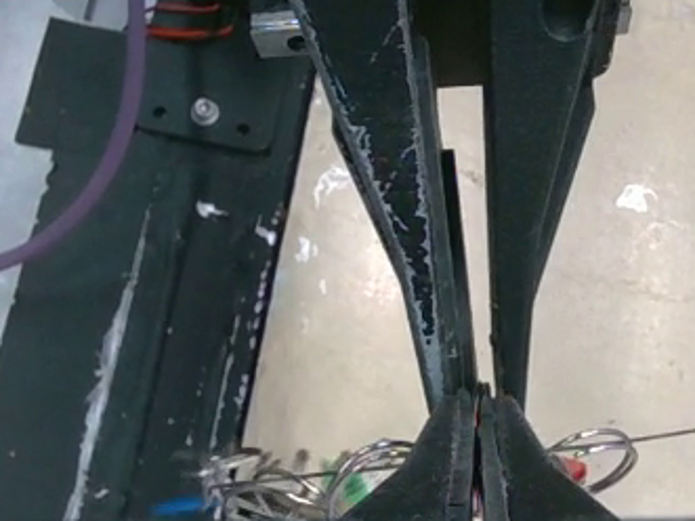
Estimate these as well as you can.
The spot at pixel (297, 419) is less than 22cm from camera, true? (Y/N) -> N
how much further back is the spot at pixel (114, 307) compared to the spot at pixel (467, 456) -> 32.0cm more distance.
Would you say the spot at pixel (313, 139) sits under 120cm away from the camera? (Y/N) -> Y
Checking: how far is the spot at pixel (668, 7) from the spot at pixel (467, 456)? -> I get 45.6cm.
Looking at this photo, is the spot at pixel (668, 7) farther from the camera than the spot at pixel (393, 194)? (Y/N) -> Y
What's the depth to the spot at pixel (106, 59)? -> The spot at pixel (106, 59) sits about 46.3cm away.
